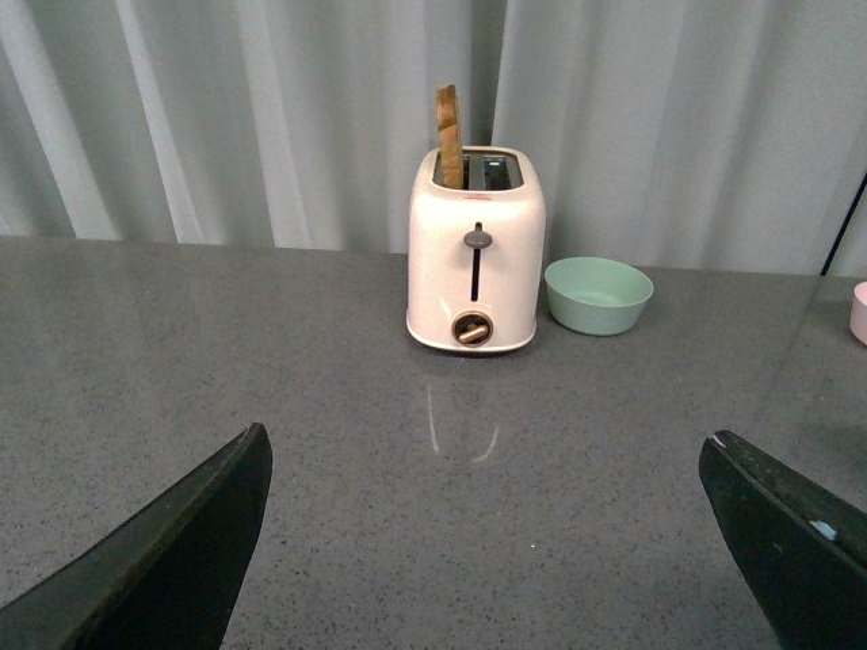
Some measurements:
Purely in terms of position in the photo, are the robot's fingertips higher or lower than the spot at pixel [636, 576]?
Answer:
higher
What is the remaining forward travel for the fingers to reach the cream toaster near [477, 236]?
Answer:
14.2 in
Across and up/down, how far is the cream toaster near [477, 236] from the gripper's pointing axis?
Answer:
right: 1.2 in and down: 3.5 in
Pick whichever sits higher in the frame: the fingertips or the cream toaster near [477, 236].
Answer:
the cream toaster near [477, 236]
